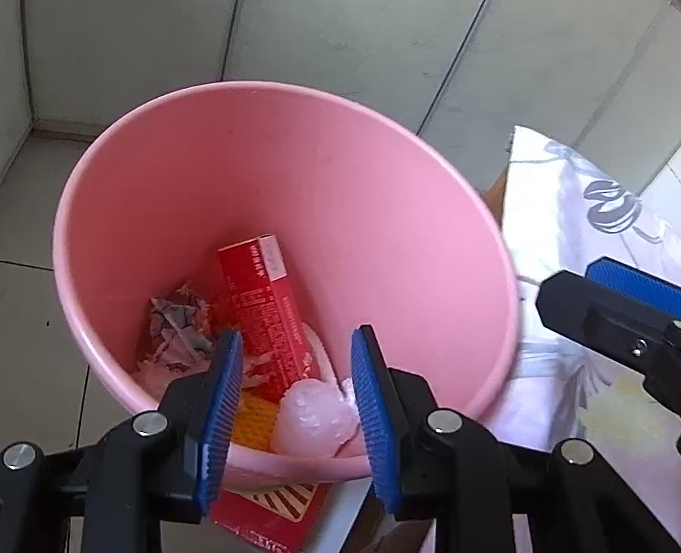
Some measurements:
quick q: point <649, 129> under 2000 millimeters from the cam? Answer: Yes.
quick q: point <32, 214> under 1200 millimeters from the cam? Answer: Yes.
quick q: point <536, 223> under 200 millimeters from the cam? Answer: No.
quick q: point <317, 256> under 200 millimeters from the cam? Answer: No.
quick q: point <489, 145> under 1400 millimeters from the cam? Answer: Yes.
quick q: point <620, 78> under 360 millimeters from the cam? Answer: No.
